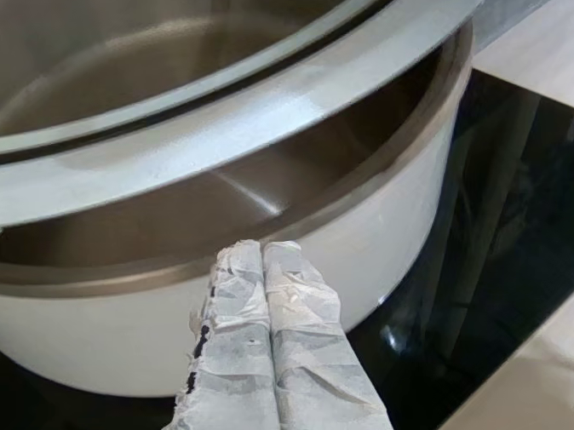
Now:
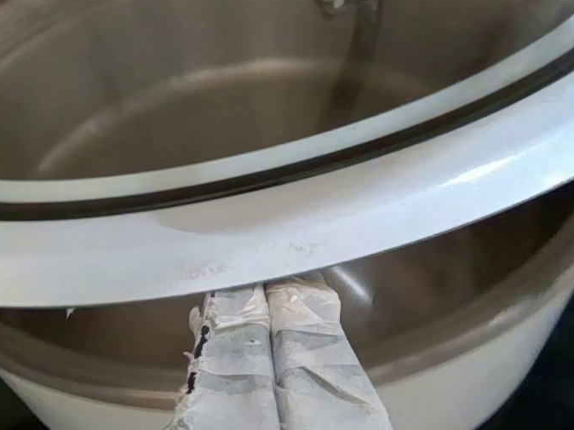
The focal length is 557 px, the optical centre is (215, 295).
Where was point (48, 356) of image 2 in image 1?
out of view
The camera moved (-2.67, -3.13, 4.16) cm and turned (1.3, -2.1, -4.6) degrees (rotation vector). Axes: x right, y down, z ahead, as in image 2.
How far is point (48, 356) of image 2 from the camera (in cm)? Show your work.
In image 1: out of view, so can't triangulate
Estimated depth ≈ 17.6 cm
